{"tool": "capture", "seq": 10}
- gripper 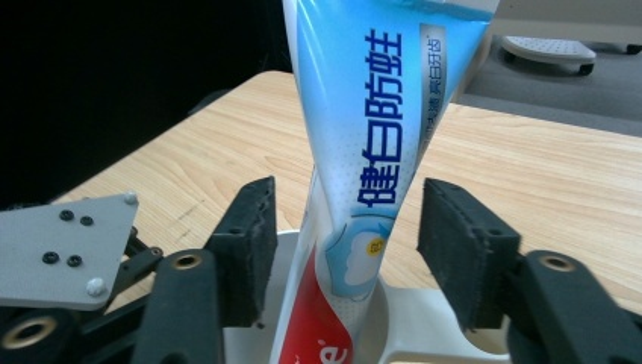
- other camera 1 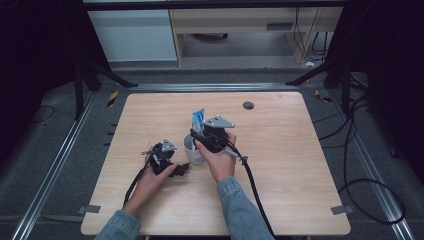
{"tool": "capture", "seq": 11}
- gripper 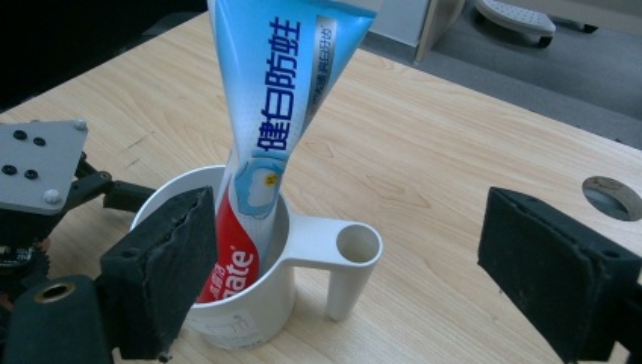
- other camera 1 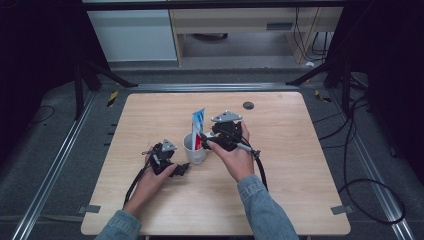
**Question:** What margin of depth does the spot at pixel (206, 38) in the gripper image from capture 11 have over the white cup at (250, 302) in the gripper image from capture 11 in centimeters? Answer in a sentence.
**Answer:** Along the optical axis, the spot at pixel (206, 38) in the gripper image from capture 11 lies beyond the white cup at (250, 302) in the gripper image from capture 11 by 30.0 cm.

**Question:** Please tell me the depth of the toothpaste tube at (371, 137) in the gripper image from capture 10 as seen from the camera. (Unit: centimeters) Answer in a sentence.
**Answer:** The camera is separated from the toothpaste tube at (371, 137) in the gripper image from capture 10 by 7.0 cm.

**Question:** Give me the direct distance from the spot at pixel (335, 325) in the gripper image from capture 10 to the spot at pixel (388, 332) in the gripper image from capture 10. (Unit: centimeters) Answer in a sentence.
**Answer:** Measured point to point, the spot at pixel (335, 325) in the gripper image from capture 10 and the spot at pixel (388, 332) in the gripper image from capture 10 are 3.5 cm apart.

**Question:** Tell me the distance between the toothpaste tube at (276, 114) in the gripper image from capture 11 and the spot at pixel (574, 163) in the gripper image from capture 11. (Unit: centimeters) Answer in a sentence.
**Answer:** Taking depth into account, the toothpaste tube at (276, 114) in the gripper image from capture 11 and the spot at pixel (574, 163) in the gripper image from capture 11 are 33.5 cm apart.

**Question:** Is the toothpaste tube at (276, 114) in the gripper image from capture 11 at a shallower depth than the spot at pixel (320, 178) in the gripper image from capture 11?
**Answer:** Yes

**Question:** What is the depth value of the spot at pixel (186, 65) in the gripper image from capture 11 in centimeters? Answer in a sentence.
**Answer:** In camera coordinates, the spot at pixel (186, 65) in the gripper image from capture 11 has a depth of 40.3 cm.

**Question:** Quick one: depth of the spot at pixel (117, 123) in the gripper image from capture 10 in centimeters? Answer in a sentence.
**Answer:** The spot at pixel (117, 123) in the gripper image from capture 10 lies at roughly 126.0 cm from the camera.

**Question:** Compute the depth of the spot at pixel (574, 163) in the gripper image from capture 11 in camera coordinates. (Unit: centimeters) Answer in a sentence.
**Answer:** The spot at pixel (574, 163) in the gripper image from capture 11 appears at a camera distance of 31.8 cm.

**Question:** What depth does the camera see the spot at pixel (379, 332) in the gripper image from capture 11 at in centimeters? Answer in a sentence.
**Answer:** The camera is separated from the spot at pixel (379, 332) in the gripper image from capture 11 by 21.7 cm.

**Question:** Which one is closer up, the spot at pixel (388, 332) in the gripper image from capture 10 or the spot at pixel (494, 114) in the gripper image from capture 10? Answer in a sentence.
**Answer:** Comparing the spot at pixel (388, 332) in the gripper image from capture 10 with the spot at pixel (494, 114) in the gripper image from capture 10, the nearer to the camera is the spot at pixel (388, 332) in the gripper image from capture 10.

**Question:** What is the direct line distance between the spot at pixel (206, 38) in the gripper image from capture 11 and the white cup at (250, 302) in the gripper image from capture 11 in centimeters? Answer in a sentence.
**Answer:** The spot at pixel (206, 38) in the gripper image from capture 11 and the white cup at (250, 302) in the gripper image from capture 11 sit about 40.8 cm from each other.

